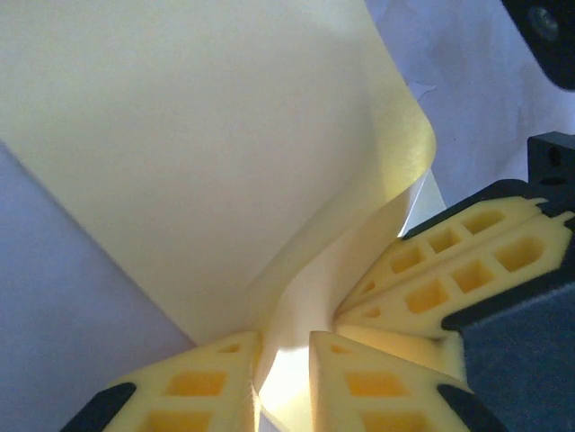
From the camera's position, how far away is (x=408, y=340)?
82 millimetres

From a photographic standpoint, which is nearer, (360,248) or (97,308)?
(97,308)

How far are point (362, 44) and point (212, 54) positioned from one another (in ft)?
0.16

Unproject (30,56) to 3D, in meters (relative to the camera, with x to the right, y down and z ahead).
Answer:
(-0.045, -0.029, 0.063)

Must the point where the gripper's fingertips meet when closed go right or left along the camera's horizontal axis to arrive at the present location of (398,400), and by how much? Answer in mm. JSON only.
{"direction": "right", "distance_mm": 19}

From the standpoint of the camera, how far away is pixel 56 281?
69mm

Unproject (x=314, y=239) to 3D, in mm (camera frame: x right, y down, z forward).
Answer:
(9, 6, 102)

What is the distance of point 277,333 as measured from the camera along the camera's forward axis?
9.7 centimetres

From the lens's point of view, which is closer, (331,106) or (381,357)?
(381,357)

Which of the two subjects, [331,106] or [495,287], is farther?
[331,106]

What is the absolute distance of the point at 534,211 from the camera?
9.0 centimetres

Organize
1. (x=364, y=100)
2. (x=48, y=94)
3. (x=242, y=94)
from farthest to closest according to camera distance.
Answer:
(x=364, y=100) > (x=242, y=94) > (x=48, y=94)

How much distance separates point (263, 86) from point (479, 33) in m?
0.10

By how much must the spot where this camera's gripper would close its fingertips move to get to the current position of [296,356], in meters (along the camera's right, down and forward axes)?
(0.003, 0.005, 0.008)

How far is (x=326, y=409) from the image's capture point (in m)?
0.06

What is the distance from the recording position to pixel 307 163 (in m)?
0.10

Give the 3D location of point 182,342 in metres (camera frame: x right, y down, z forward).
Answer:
(-0.024, 0.029, 0.084)

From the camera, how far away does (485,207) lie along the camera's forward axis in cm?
10.5

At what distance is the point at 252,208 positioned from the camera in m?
0.09

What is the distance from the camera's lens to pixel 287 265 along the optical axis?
98mm

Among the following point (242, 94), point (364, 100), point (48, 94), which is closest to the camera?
point (48, 94)

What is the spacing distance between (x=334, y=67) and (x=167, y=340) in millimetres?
85

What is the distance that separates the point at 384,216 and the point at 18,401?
104 millimetres

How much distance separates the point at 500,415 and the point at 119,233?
94 mm

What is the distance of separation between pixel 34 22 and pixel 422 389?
9.6cm

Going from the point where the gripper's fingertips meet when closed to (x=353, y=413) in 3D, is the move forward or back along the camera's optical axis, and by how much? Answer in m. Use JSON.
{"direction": "back", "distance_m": 0.037}

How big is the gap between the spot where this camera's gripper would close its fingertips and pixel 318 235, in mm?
32
